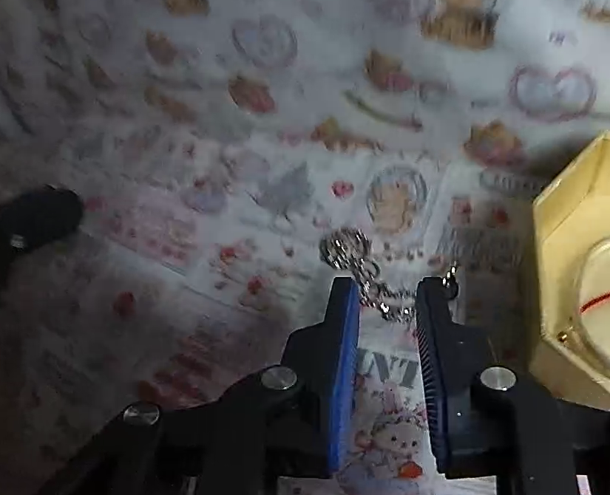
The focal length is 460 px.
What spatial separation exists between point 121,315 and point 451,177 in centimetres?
17.1

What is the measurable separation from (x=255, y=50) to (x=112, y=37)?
0.11m

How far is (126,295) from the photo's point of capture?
21.3 centimetres

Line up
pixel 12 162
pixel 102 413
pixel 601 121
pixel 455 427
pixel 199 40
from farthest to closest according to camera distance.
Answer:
1. pixel 12 162
2. pixel 199 40
3. pixel 102 413
4. pixel 601 121
5. pixel 455 427

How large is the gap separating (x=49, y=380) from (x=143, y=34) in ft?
0.62

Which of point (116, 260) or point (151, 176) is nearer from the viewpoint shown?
point (116, 260)

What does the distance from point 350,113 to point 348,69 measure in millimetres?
29

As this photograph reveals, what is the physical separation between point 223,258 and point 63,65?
0.22 m

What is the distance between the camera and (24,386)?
19.6cm

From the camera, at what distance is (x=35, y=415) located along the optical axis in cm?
18.6

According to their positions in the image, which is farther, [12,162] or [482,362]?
[12,162]

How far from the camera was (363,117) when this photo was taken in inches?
8.43

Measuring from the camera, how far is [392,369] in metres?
0.16

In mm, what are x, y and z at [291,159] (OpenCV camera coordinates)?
(-7, -46, 235)

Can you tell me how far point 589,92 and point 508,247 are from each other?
72 mm

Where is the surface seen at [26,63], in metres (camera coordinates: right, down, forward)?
(-0.243, -0.139, 0.308)

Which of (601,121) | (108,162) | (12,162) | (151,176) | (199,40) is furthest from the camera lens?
(12,162)

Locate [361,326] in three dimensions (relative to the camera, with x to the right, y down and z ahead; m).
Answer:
(0.022, 0.032, 0.177)

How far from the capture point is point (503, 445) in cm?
6.4

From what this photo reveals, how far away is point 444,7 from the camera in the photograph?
141mm

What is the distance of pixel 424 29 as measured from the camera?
0.15m

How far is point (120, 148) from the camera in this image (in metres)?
0.29
